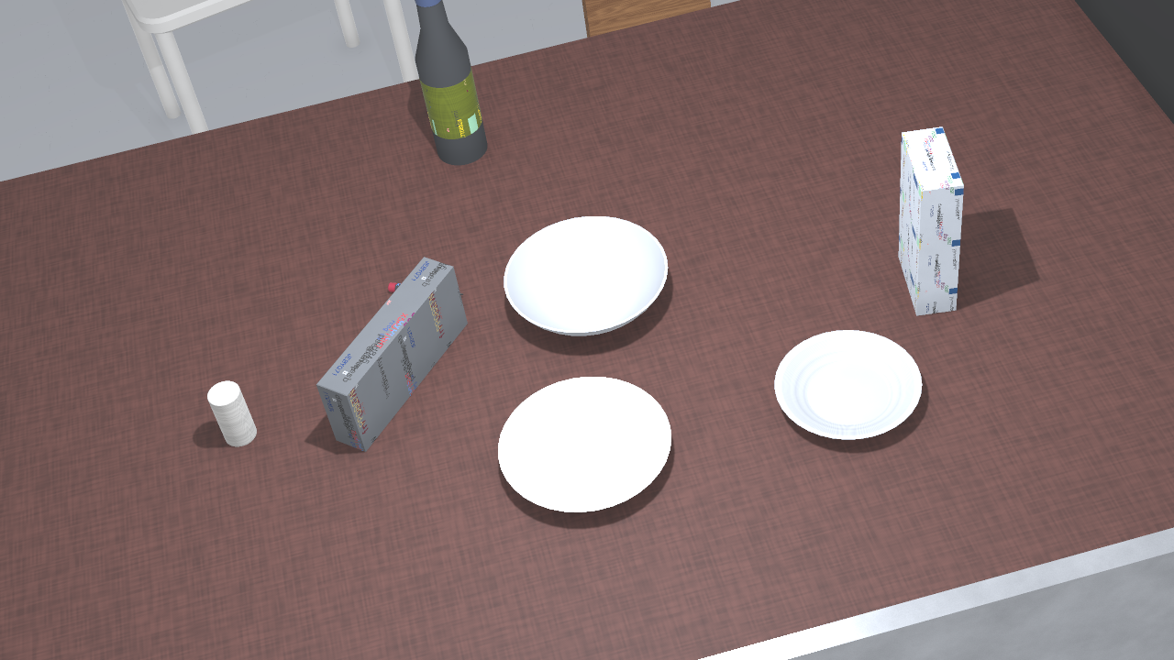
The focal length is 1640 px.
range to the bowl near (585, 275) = 1.77 metres
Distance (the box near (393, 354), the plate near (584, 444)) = 0.21 metres
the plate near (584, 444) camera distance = 1.61 metres
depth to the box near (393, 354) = 1.63 metres
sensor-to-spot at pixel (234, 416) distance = 1.63 metres
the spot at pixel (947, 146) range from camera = 1.59 metres
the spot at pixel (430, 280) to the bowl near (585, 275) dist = 0.19 metres
